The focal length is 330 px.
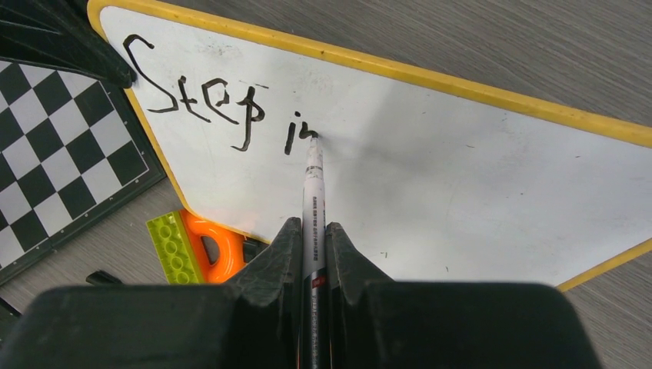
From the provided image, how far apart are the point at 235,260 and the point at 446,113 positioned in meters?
0.255

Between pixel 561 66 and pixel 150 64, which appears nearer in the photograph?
pixel 150 64

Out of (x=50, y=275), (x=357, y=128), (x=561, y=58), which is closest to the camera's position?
(x=357, y=128)

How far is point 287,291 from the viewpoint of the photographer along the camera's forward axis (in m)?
0.078

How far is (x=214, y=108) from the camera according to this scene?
0.187 meters

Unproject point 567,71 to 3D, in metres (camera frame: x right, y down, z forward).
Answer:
(0.214, -0.102, 0.286)

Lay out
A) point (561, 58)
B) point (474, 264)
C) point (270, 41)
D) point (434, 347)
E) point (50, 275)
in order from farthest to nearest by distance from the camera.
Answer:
1. point (50, 275)
2. point (561, 58)
3. point (474, 264)
4. point (270, 41)
5. point (434, 347)

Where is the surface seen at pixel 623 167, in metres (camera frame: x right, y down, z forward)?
(0.120, -0.008, 0.130)

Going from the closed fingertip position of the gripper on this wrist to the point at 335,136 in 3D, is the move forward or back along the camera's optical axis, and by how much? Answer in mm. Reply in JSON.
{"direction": "forward", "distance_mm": 23}

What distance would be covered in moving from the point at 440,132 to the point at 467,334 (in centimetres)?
12.8

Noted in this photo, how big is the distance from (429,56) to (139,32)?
9.42 inches

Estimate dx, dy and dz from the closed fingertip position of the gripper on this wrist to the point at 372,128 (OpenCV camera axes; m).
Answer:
(0.027, -0.047, 0.010)

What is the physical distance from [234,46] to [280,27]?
0.644ft

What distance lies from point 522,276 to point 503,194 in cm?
8.4

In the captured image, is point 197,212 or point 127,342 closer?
point 127,342

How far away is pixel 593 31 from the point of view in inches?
11.12

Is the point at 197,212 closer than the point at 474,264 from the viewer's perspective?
No

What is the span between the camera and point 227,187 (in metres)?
0.254

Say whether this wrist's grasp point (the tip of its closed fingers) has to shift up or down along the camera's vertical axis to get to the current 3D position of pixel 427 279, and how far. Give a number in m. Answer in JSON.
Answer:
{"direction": "down", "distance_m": 0.054}

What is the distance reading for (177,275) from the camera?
1.046 ft

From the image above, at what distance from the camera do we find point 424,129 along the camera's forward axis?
5.90 inches

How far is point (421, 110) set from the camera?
0.465 ft

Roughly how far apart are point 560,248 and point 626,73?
0.208m

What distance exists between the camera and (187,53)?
16.3 cm

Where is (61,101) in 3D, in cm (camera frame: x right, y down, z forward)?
(-27.0, -9.0, 34.2)

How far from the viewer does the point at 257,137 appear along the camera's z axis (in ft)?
0.636

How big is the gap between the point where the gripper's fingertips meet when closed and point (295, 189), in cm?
7.8
